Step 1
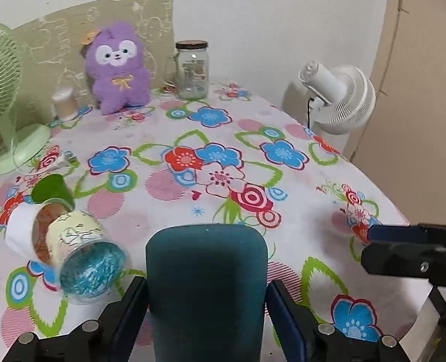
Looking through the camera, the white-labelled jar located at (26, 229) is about 16 cm away.
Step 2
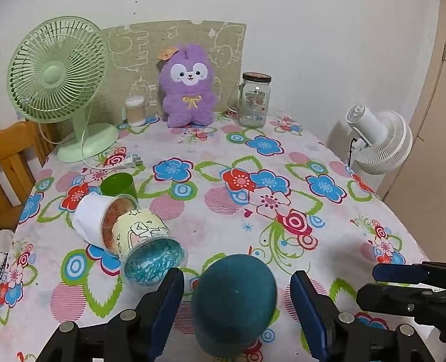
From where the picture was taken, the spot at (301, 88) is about 71 cm away.
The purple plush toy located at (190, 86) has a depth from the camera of 50 cm.
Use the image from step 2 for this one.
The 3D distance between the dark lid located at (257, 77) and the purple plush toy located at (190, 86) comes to 16 cm.
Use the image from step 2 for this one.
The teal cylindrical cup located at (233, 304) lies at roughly 11 cm from the camera.
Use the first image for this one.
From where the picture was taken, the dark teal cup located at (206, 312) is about 8 cm away.
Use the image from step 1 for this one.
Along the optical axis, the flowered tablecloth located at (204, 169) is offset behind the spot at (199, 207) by 6 cm.
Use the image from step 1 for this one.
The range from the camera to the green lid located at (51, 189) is 24 cm.
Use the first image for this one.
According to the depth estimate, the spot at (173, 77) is 60 cm from the camera.
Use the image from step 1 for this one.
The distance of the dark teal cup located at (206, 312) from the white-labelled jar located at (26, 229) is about 20 cm.
